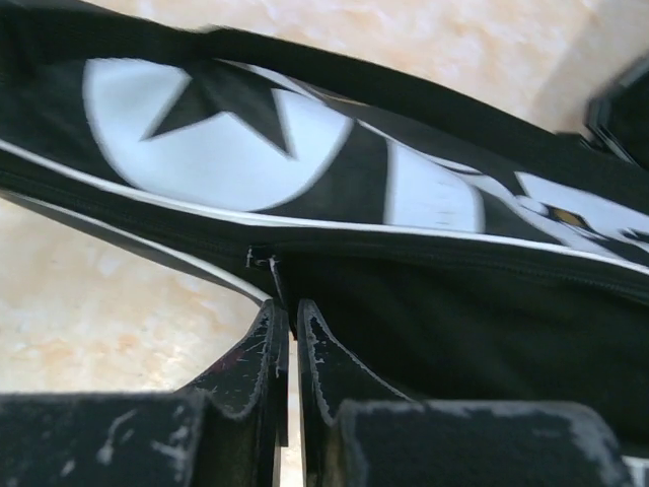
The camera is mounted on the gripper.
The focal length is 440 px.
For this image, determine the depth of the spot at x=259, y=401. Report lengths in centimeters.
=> 6.9
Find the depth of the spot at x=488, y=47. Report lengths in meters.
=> 0.353
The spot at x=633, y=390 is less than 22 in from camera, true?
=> yes
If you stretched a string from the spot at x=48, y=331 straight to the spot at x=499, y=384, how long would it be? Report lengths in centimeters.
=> 28.4
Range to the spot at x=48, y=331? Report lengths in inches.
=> 11.2
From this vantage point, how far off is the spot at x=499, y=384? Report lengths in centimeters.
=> 23.3
